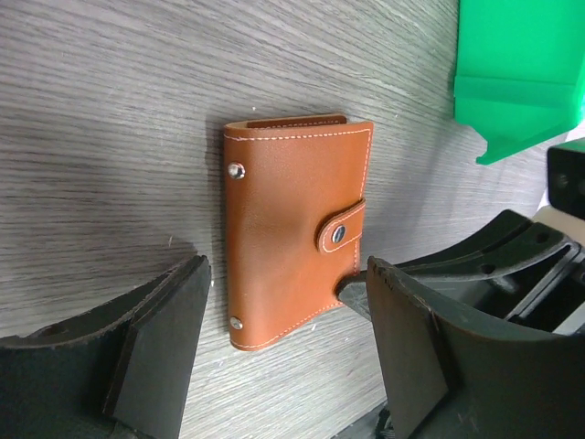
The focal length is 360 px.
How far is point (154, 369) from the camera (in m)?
0.091
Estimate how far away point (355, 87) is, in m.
0.183
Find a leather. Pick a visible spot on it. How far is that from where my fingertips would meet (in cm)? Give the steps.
Where the fingertips would meet: pixel (285, 265), depth ~ 14.9 cm
Leather: pixel (299, 191), depth ~ 15.3 cm
Ahead = object depth - fingertip depth = 15.3 - 14.9 = 0.4 cm
Right of the fingertips ~ 0.6 cm
Down from the fingertips ~ -3.1 cm
Straight-line distance = sqrt(ahead**2 + right**2 + down**2) = sqrt(0.4**2 + 0.6**2 + (-3.1)**2) = 3.2 cm
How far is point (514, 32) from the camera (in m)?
0.205
